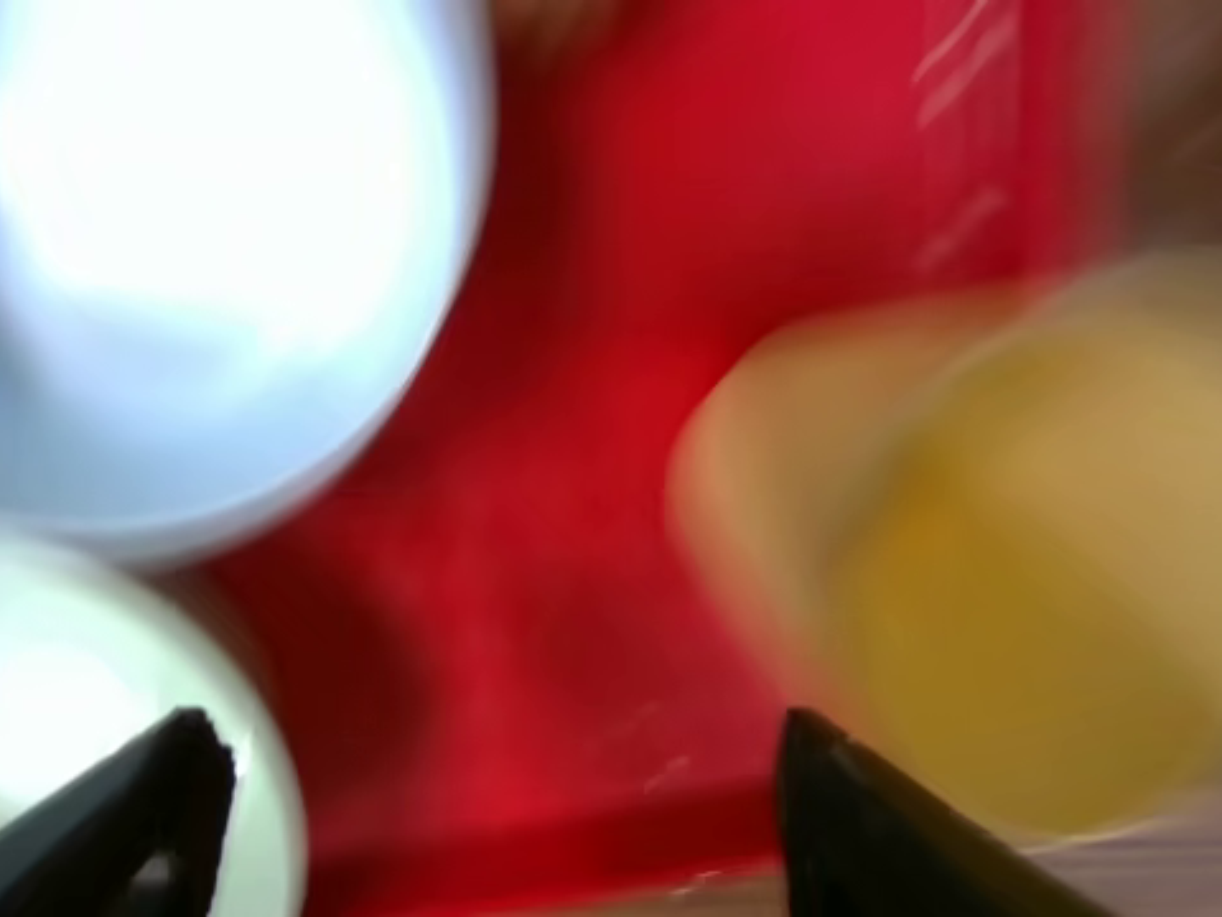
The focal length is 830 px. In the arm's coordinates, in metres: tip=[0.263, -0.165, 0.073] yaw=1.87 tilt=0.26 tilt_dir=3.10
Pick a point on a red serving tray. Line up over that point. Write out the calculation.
Red serving tray: pixel (752, 182)
Where the gripper would land: (462, 540)
Offset right in the picture ≈ 0.057 m
Offset up in the picture ≈ 0.073 m
Picture right, in the arm's axes = (cos(yaw), sin(yaw)) = (cos(1.87), sin(1.87)) = (-0.295, 0.956)
Picture up, in the arm's axes = (-sin(yaw), cos(yaw)) = (-0.956, -0.295)
Move = offset right × picture right + offset up × picture up = 0.057 × (-0.295, 0.956) + 0.073 × (-0.956, -0.295) = (-0.087, 0.033) m
New position = tip + move = (0.263, -0.165) + (-0.087, 0.033) = (0.176, -0.132) m
Length of the move = √((-0.087)² + 0.033²) = 0.093 m
Already lined up (within 0.02 m)? 0.093 ≥ 0.02, so no
